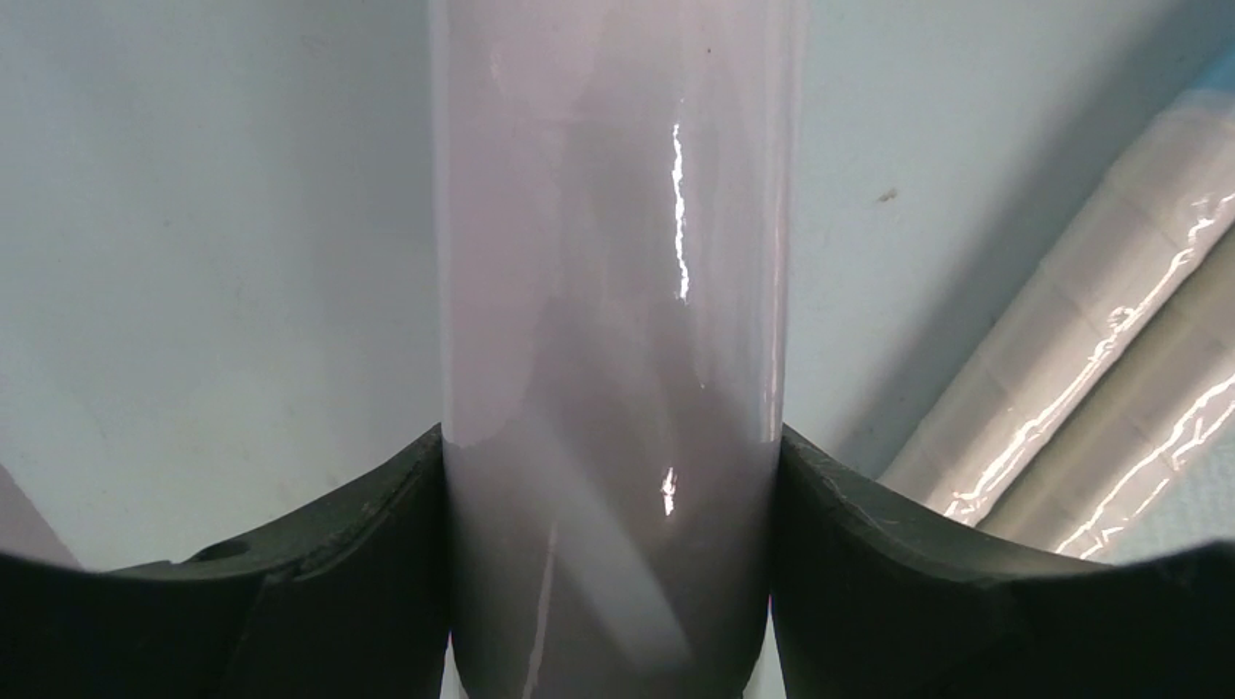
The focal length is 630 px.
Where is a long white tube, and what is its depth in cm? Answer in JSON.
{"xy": [1155, 217], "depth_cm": 13.9}
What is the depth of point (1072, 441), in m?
0.162
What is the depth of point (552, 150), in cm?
8.3
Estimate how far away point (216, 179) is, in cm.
19.1
